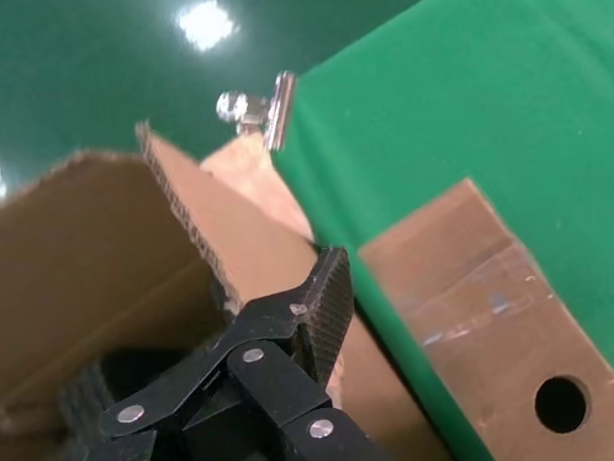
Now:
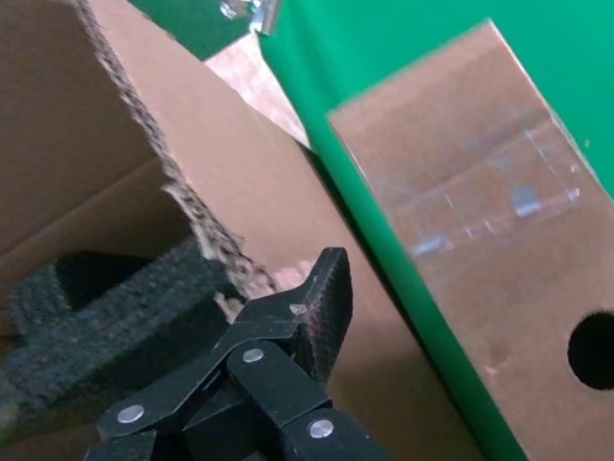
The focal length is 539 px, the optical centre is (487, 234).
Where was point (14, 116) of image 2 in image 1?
[86, 246]
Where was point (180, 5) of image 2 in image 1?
[203, 128]
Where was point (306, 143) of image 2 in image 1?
[315, 240]
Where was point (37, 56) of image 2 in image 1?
[109, 199]
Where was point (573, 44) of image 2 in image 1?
[540, 142]
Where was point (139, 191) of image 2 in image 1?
[175, 294]
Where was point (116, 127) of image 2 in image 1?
[161, 245]
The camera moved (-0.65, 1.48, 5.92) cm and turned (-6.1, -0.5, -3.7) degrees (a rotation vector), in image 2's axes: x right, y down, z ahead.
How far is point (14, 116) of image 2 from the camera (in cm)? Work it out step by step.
In image 1: (86, 246)
Lens distortion: too large to triangulate
Depth ≈ 25.1 cm
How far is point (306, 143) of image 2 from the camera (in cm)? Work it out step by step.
In image 1: (315, 240)
Lens distortion: small
With the camera's turn undone = (315, 240) rotated by (6.1, 0.5, 3.7) degrees = (321, 172)
Disparity in y = 172 - 143 = 29 px
Pixels from centre = 172 - 234 = -62 px
Depth = (focal length × move down - pixels from centre × move ahead) / disparity = (539 × 1.48 - (-62) × 5.92) / 29 = (797.72 - (-367.04)) / 29 = 1164.76 / 29 = 40.2 cm
